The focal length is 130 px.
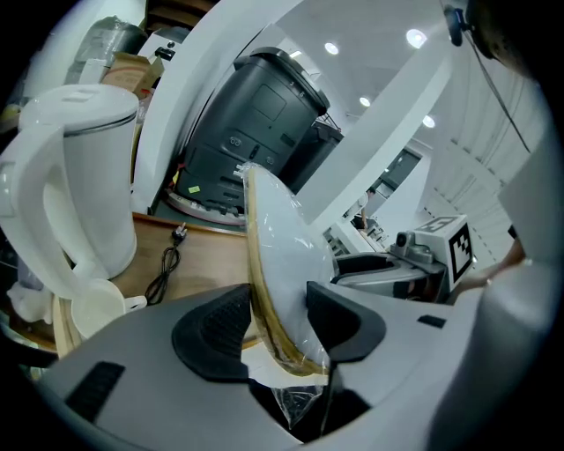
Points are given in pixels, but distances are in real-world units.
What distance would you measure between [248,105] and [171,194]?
0.615 metres

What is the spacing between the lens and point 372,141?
517 mm

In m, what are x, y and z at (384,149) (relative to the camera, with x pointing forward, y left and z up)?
(0.498, -0.506, 0.359)

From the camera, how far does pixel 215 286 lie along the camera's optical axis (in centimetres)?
25.3

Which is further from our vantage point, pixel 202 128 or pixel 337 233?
pixel 337 233

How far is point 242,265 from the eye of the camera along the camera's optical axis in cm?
33.1

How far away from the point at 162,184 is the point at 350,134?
112.9 centimetres

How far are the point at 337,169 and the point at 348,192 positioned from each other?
0.443ft

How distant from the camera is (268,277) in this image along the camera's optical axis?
0.314ft

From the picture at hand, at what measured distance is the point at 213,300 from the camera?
6.1 cm

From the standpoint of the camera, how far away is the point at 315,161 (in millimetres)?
960

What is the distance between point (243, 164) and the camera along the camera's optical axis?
0.662 metres

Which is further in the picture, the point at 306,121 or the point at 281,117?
the point at 306,121

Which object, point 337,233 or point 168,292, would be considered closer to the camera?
point 168,292

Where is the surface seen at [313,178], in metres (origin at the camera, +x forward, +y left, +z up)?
(0.754, -0.194, 0.265)

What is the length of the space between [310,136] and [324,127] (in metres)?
0.134

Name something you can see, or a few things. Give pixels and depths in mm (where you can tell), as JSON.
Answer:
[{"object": "slippers", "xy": [276, 252]}, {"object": "dark grey machine", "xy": [256, 114], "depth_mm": 507}]

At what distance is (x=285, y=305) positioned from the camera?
9.0 cm
